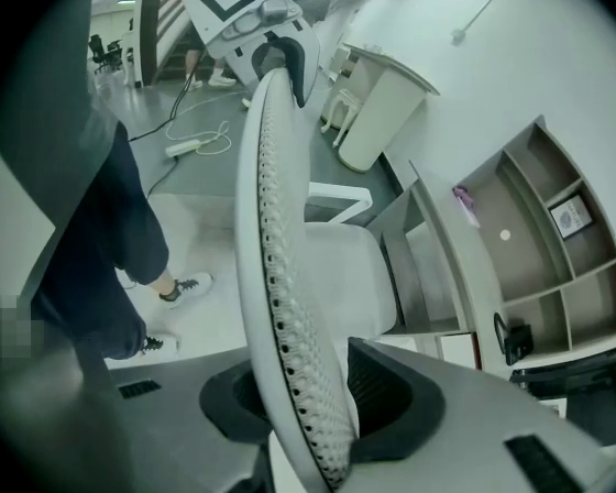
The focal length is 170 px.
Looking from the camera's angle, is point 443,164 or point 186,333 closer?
point 186,333

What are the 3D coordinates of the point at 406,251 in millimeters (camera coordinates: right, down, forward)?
(603, 27, 913)

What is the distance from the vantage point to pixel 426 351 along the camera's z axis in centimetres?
51.2

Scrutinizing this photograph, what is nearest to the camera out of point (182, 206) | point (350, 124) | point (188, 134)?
point (182, 206)

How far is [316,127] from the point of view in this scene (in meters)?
1.34

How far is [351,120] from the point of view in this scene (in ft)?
3.37

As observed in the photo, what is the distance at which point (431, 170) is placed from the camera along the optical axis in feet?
2.96

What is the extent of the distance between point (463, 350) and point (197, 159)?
1480 mm

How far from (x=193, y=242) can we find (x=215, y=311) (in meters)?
0.42

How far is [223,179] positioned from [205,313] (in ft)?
2.25

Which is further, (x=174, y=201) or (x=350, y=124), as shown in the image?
(x=350, y=124)

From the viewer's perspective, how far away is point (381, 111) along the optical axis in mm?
817

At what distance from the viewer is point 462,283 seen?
402 millimetres

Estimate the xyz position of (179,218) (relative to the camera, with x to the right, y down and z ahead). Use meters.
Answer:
(-0.727, -0.162, 0.824)

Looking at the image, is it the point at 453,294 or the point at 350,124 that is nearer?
the point at 453,294

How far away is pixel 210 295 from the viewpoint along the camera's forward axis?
0.80 m

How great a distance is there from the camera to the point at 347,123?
1.06m

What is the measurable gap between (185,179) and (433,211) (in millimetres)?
1148

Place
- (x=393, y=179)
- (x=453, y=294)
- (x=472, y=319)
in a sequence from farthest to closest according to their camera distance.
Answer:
(x=393, y=179), (x=453, y=294), (x=472, y=319)

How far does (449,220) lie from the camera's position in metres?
0.48

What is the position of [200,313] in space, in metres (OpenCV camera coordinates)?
(-0.555, 0.333, 0.746)

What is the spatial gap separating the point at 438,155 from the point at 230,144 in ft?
4.42

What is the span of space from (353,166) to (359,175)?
0.08 metres
